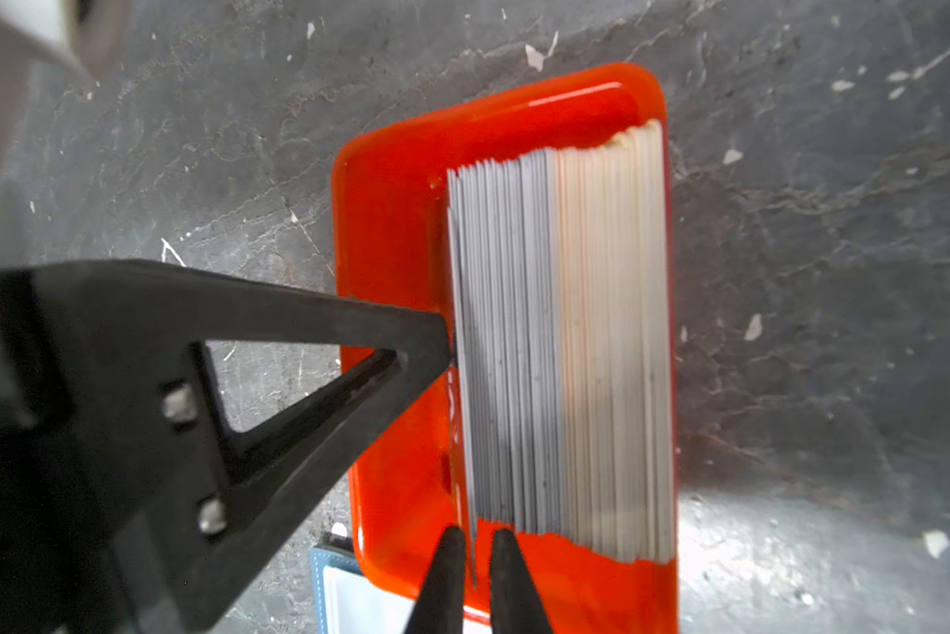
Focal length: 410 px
[request] Is the credit cards located at column 565, row 326 within a radius of 9.2cm around the gripper fingertips?
1. No 2. Yes
[reply] 2. Yes
[request] Looking at the image, is the small orange tray located at column 392, row 232 situated on the gripper's left or right?
1. right 2. left
[reply] 2. left
[request] What's the distance to the small orange tray located at column 392, row 232 from the camera position?
1. 5cm 2. 8cm 3. 14cm
[reply] 3. 14cm
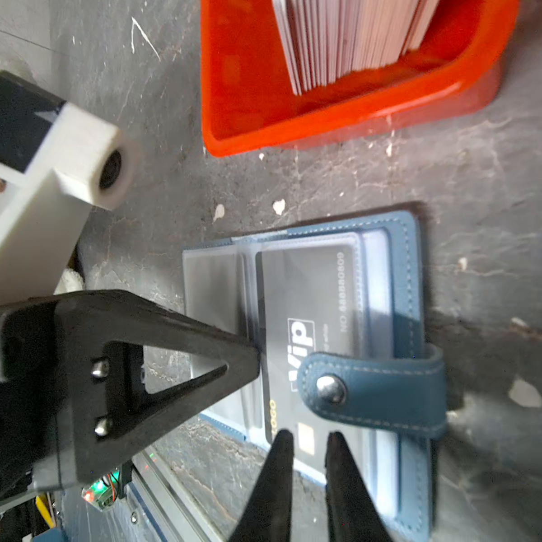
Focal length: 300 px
[request] Is the orange tray located at column 340, row 121 within a radius of 6cm around the gripper fingertips?
1. No 2. Yes
[reply] 1. No
[request] Looking at the image, is the blue card holder located at column 408, row 282 situated on the gripper's left or right?
1. right 2. left
[reply] 1. right
[request] What's the distance to the blue card holder located at column 408, row 282 from the camera position?
1. 5cm 2. 10cm
[reply] 2. 10cm
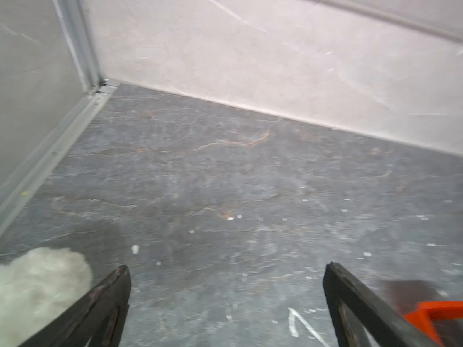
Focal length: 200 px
[request] Is the white plush toy located at column 30, row 286 within a radius of 8cm around the gripper fingertips?
1. Yes 2. No
[reply] 2. No
